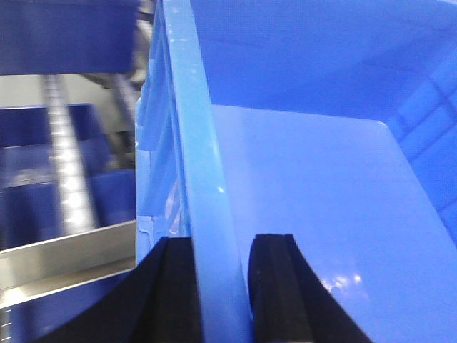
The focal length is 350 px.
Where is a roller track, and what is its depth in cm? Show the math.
Location: (66, 163)
Endpoints: (52, 156), (80, 151)
Size in pixels = √((80 - 52)² + (156 - 151)²) = 28 px
Real size ≈ 4.5 cm
Distance = focal length × real size / size in pixels = 350 × 4.5 / 28 = 56.2 cm
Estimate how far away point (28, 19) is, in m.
0.595
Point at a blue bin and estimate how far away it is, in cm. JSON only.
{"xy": [307, 186], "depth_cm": 34.9}
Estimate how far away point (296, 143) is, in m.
0.368
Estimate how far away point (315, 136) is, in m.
0.377
